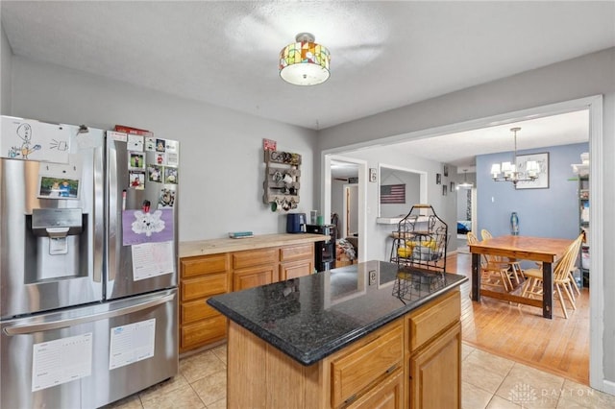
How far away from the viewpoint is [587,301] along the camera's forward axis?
375cm

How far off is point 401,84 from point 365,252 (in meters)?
3.20

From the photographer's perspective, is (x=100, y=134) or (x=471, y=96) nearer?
(x=100, y=134)

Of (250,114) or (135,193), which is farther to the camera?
(250,114)

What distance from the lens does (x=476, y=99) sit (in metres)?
2.54

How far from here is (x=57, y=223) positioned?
1560mm

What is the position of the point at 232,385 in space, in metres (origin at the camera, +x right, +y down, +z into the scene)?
(-0.32, 0.78, 1.19)

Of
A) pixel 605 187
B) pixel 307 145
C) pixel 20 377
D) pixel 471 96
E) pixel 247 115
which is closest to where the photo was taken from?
pixel 20 377

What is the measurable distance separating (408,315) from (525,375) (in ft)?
5.96

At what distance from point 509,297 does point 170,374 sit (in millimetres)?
3869

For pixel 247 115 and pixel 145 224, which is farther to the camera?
pixel 247 115

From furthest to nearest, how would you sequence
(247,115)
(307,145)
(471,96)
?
(307,145), (247,115), (471,96)

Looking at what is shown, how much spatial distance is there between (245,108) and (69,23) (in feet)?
5.39

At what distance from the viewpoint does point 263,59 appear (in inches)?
82.4

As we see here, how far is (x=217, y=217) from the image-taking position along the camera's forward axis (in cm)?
309

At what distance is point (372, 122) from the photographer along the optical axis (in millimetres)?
3391

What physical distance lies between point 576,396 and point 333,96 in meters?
3.04

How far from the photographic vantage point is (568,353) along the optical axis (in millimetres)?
2455

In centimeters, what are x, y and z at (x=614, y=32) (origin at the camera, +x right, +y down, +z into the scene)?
(195, -110, 177)

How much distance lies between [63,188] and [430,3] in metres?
2.30

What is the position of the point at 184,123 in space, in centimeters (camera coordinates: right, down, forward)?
(-126, -83, 284)

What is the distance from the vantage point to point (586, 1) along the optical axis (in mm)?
1510

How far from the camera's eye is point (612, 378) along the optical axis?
194 cm
